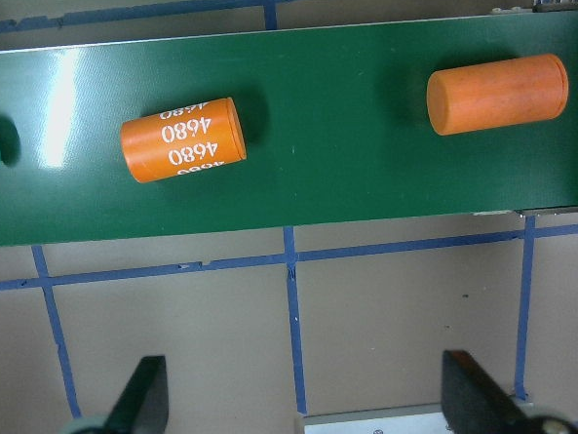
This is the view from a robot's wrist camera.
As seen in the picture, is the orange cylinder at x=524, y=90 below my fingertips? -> No.
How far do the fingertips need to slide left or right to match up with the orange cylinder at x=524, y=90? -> 0.16 m right, more or less.
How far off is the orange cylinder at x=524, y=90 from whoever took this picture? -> That's 0.31 m.
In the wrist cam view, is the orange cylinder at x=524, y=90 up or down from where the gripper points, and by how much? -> Looks like 0.12 m up.
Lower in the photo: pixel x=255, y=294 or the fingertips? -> In the photo, the fingertips appear lower than pixel x=255, y=294.
